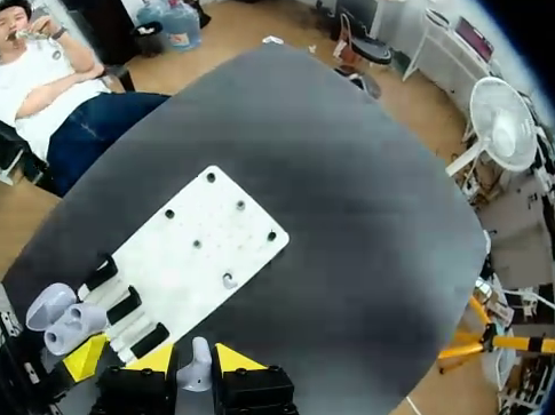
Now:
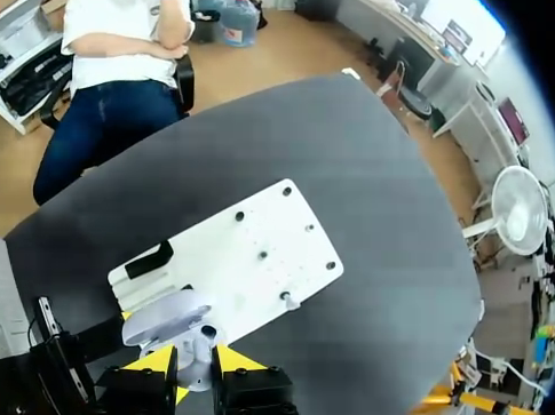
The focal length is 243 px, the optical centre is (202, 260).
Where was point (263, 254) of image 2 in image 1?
[197, 243]
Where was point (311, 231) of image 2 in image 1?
[243, 208]
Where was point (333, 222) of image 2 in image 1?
[267, 193]
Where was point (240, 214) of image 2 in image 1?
[170, 212]
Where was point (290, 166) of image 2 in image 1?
[215, 152]
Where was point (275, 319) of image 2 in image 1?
[224, 302]
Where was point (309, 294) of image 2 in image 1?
[255, 270]
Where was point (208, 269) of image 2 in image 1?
[152, 270]
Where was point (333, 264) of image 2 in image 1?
[274, 235]
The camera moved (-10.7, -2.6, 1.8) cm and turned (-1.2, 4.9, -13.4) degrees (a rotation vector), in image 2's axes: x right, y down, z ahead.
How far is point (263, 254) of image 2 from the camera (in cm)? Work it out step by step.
Same point in image 1: (197, 243)
Lens distortion: small
Without the rotation = (197, 243) rotated by (1.2, -4.9, 13.4) degrees = (181, 235)
Shift in x = 181 − 263 = -82 px
Pixels from centre = 181 − 202 = -21 px
Depth = (focal length × move right − pixels from centre × move ahead) ÷ shift = (243 × (-10.7) − (-21) × 1.8) ÷ (-82) = (-2600.1 − (-37.8)) ÷ (-82) = -2562.3 ÷ (-82) = 31.2 cm
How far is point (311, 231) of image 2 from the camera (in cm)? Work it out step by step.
Same point in image 1: (243, 208)
Lens distortion: too large to triangulate
Depth by eye ≈ 31.3 cm
